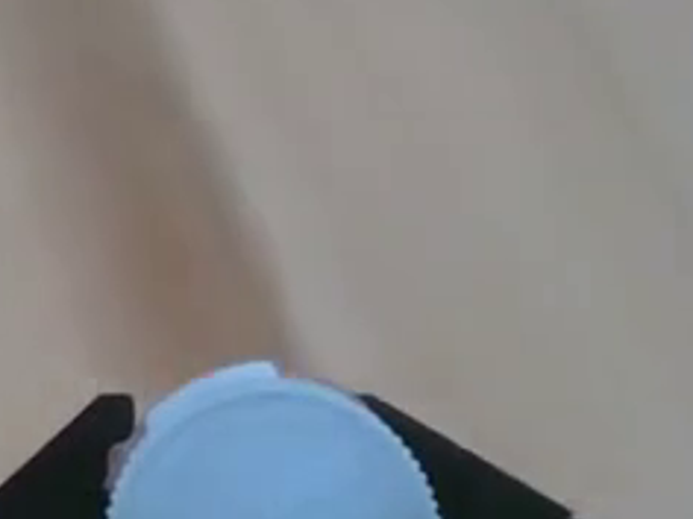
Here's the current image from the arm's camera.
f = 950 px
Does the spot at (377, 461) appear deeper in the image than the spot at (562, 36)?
nope
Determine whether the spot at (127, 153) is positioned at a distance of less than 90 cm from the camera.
yep
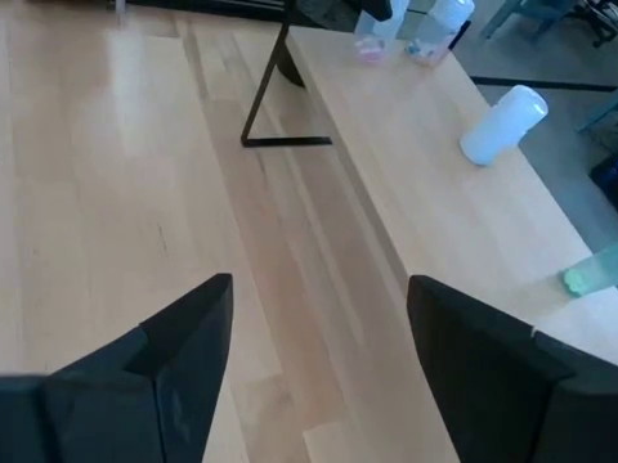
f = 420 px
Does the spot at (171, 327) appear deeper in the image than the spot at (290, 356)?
nope
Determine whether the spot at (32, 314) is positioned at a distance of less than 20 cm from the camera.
nope
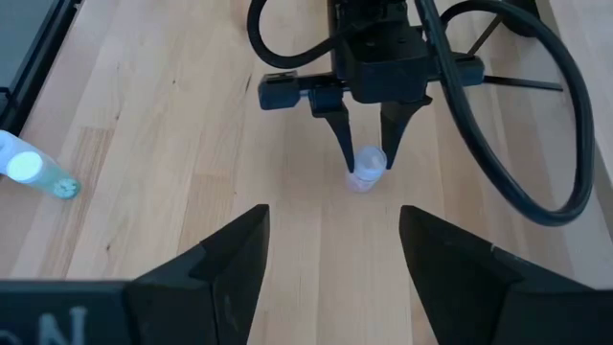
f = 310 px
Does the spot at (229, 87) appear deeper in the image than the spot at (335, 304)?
yep
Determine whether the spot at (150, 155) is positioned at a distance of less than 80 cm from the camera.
yep
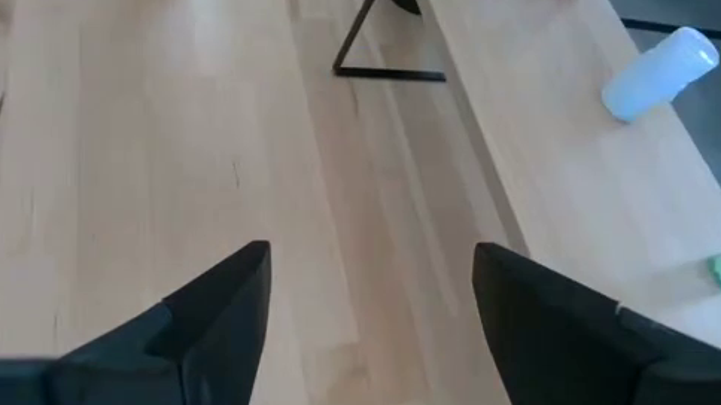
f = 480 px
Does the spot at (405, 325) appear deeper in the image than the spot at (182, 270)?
yep
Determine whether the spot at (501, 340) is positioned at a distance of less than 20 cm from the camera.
yep
